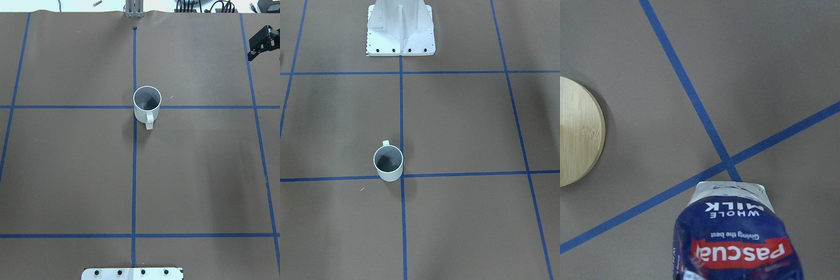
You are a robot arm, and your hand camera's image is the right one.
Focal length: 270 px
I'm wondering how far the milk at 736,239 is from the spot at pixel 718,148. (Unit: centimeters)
15.9 cm

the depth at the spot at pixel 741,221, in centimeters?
16.4 cm

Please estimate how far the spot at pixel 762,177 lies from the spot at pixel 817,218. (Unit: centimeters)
7.4 cm

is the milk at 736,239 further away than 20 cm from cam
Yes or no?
No

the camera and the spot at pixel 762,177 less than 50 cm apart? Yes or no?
Yes

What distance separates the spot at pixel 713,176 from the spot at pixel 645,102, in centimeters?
11.3 cm

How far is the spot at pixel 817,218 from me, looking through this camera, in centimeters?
29.1 cm

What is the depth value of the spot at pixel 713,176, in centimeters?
30.3 cm

